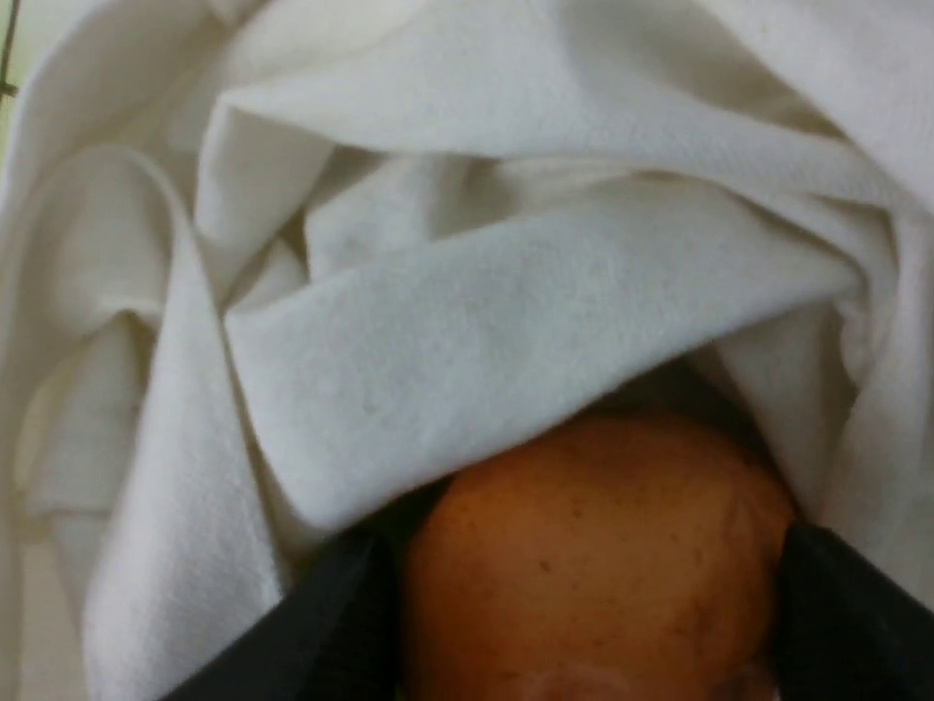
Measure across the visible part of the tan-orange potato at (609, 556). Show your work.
Real span ≈ 4.6 cm
Edge pixels: (408, 556), (778, 556)
Span in the image = 778 - 408 = 370 px
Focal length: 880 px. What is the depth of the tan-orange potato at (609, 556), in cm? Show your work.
Distance from the camera = focal length × real span / span in the image = 880 × 4.6 / 370 = 10.9 cm
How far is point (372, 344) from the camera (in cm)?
10.1
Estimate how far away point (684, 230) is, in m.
0.106
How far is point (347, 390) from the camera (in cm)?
10.1
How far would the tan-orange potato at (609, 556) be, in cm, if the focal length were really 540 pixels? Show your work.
Distance from the camera = focal length × real span / span in the image = 540 × 4.6 / 370 = 6.7 cm
